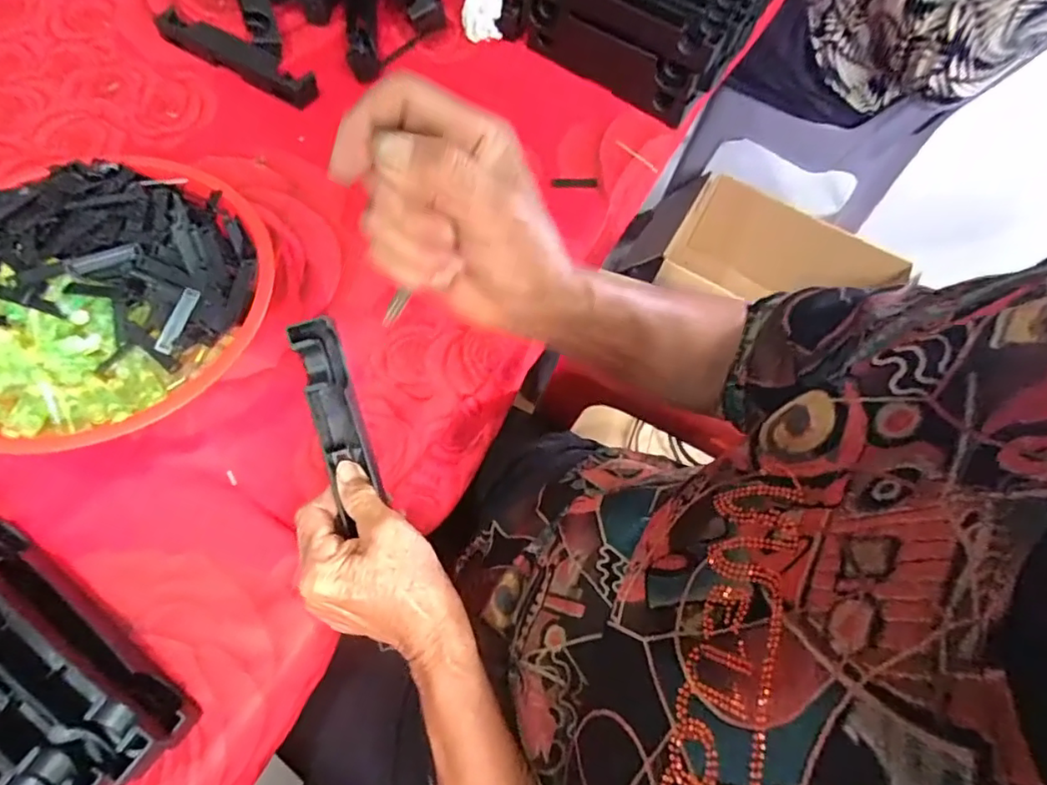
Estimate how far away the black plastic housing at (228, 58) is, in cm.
59.9
